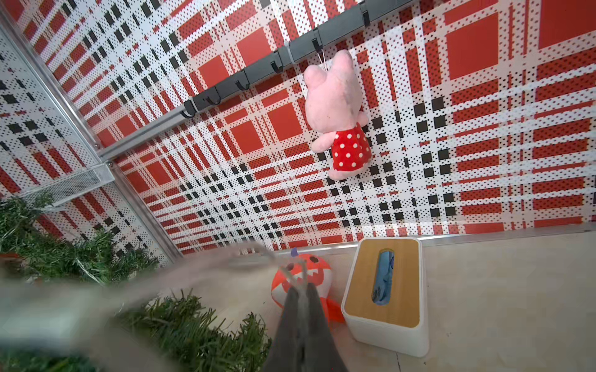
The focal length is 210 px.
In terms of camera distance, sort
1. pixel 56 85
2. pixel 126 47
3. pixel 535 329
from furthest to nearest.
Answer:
pixel 56 85 → pixel 126 47 → pixel 535 329

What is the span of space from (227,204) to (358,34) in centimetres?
55.4

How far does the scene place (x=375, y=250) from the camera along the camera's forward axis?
43.5cm

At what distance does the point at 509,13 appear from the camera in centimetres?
31.4

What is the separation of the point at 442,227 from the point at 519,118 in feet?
0.819

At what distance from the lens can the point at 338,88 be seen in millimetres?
344

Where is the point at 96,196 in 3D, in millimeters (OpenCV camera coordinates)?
(-657, 42, 670)

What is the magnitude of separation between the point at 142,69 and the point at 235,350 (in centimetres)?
62.5

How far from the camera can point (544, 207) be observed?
1.344 feet

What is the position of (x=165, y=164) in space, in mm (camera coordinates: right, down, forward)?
(-423, -54, 656)

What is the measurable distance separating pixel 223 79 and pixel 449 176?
1.720ft

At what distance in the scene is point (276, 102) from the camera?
47.8 centimetres

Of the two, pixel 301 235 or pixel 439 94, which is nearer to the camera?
pixel 439 94

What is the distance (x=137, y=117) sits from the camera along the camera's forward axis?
596mm

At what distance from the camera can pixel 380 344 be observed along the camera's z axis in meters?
0.334

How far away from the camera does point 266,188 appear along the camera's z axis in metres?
0.608

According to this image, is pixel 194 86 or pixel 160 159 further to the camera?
pixel 160 159

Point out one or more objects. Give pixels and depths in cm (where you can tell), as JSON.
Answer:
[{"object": "orange toy", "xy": [318, 273], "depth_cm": 41.9}, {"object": "string light", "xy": [211, 256]}, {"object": "wood-topped tissue box", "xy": [384, 280], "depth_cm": 37.3}]
